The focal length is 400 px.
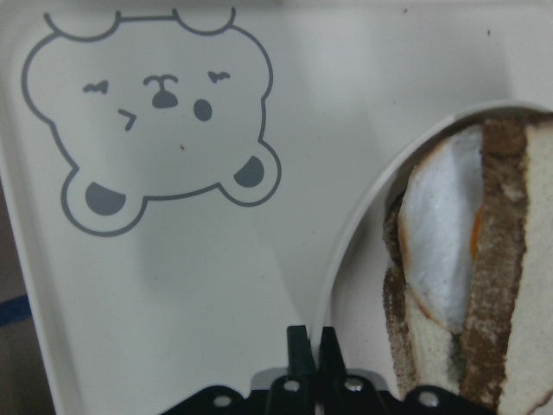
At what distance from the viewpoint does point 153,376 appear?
0.19 meters

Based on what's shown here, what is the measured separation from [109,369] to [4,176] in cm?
9.6

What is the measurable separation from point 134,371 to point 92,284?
0.149ft

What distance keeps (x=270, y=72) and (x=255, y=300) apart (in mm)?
120

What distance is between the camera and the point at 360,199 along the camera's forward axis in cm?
21.5

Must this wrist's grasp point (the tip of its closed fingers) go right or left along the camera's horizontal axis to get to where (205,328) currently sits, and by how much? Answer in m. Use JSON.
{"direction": "left", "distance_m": 0.049}

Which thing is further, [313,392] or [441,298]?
[441,298]

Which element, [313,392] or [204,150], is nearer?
[313,392]

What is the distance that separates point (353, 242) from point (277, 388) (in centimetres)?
11.1

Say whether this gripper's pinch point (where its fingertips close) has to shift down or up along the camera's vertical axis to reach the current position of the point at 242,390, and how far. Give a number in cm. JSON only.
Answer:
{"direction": "down", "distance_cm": 3.6}

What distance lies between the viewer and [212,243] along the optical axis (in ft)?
0.66

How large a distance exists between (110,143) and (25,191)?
4.1 cm

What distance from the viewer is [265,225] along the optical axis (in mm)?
211

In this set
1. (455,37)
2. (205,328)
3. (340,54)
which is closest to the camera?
(205,328)

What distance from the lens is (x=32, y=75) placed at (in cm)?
17.4

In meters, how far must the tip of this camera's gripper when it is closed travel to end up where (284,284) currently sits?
0.06

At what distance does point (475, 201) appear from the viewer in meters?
0.18

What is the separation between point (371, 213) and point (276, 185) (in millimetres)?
51

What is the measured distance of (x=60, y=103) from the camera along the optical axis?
17.8 centimetres

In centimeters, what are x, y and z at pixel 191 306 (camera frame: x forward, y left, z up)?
(19.7, 4.3, -4.8)

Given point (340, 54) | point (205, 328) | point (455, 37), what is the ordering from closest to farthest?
1. point (205, 328)
2. point (340, 54)
3. point (455, 37)

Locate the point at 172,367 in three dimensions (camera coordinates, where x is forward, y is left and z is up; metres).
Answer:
(0.193, 0.051, -0.077)

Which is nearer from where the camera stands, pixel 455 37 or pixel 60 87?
pixel 60 87

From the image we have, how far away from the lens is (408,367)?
21.1 cm

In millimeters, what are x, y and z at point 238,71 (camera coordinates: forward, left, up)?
(206, 21, 71)

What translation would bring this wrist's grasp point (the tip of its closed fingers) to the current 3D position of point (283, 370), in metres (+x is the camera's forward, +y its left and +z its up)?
(0.054, 0.010, -0.029)

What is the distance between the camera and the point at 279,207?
0.700ft
